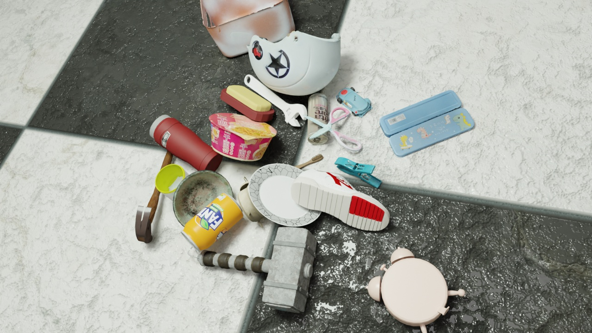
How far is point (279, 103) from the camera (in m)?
1.207
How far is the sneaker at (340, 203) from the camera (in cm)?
100.6
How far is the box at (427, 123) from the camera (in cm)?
106.8
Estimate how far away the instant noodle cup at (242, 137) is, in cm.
111.2
